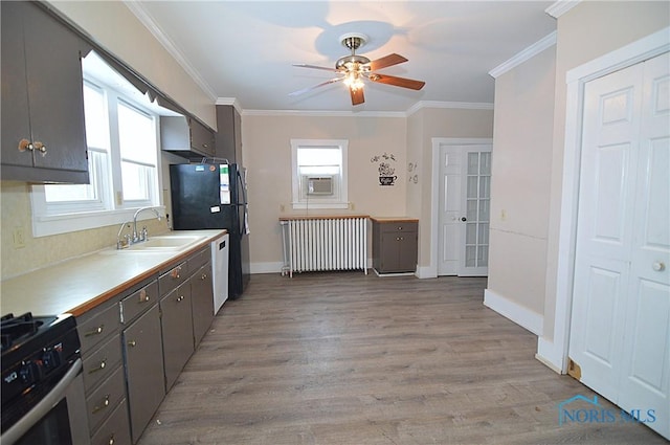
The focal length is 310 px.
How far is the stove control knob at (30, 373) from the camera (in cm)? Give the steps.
Opposite edges: (30, 360), (30, 382)
Actual span ≈ 6.6 cm
Span in the image = 382 - 360 = 22 px
Distance = focal length × actual span / span in the image = 310 × 6.6 / 22 = 93.0 cm
